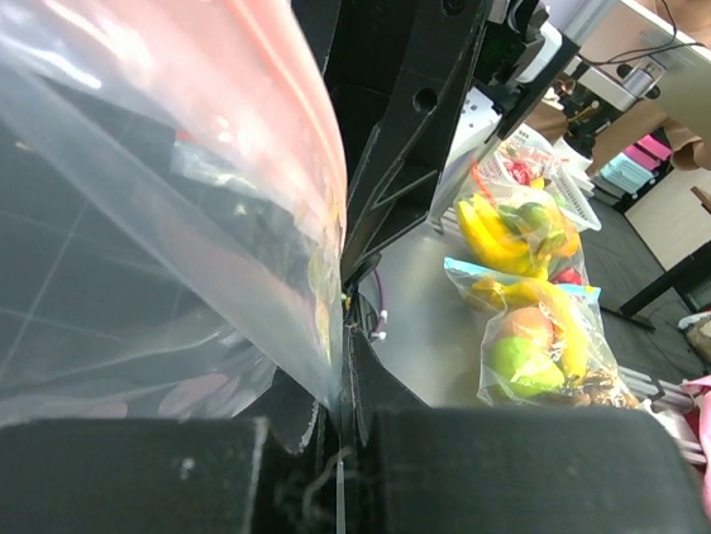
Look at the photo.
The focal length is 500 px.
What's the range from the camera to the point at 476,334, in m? About 0.691 m
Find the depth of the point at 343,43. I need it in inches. About 7.8 in
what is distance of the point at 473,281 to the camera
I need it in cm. About 69.9 cm
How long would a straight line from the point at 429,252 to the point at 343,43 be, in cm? About 59.7 cm
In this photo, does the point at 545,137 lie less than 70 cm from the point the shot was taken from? No
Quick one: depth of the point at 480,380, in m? About 0.586 m
